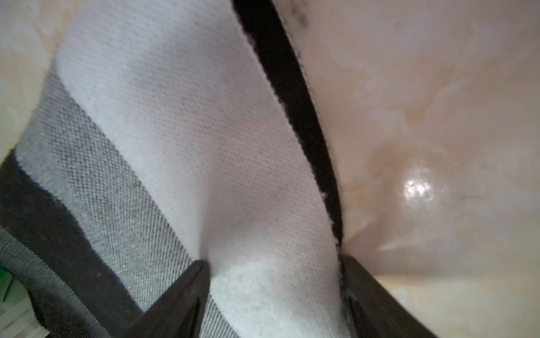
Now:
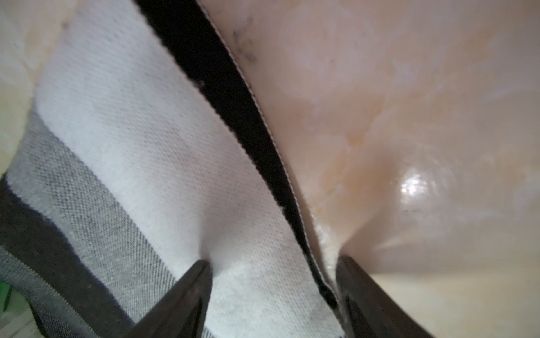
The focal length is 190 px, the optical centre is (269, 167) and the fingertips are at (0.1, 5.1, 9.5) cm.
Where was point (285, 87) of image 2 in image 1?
[339, 55]
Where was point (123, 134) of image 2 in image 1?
[158, 99]
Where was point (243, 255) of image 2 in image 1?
[276, 248]
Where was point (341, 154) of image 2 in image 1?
[395, 132]
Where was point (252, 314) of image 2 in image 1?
[281, 314]
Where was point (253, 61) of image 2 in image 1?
[306, 25]
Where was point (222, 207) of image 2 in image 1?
[261, 189]
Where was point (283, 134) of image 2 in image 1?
[329, 111]
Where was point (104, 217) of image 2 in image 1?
[122, 198]
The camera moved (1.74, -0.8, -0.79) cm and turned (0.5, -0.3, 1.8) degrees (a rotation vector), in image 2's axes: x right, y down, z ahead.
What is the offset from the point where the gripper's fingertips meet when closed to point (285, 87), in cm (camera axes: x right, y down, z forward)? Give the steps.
Same point in image 1: (339, 55)
Lens distortion: small
Corrected for the turn = (339, 55) rotated by (-0.5, 0.3, -1.8) degrees = (336, 55)
Disparity in x = 336 − 285 = 51 px
Pixels from centre = 336 − 269 = 67 px
Depth = (focal length × move right − pixels from centre × move ahead) / disparity = (190 × 1.74 − 67 × (-0.79)) / 51 = (330.6 − (-52.93)) / 51 = 383.53 / 51 = 7.5 cm
Right of the camera ≈ 0.7 cm
Down from the camera ≈ -3.0 cm
From the fingertips = (right, down, depth) − fingertips = (0.7, -3.0, 7.5) − (0.1, 5.1, 9.5) = (0.6, -8.1, -2.0) cm
Would closing now pinch that exact spot? no
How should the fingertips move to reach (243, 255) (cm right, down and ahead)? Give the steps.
Same point in image 1: (276, 248)
Lens distortion: small
Corrected for the turn = (276, 248) rotated by (-0.5, 0.3, -1.8) degrees = (280, 250)
Disparity in x = 280 − 243 = 37 px
Pixels from centre = 280 − 269 = 11 px
Depth = (focal length × move right − pixels from centre × move ahead) / disparity = (190 × 1.74 − 11 × (-0.79)) / 37 = (330.6 − (-8.69)) / 37 = 339.29 / 37 = 9.2 cm
Right of the camera ≈ -1.3 cm
Down from the camera ≈ 4.0 cm
From the fingertips = (right, down, depth) − fingertips = (-1.3, 4.0, 9.2) − (0.1, 5.1, 9.5) = (-1.4, -1.1, -0.3) cm
Would closing now pinch that exact spot? maybe
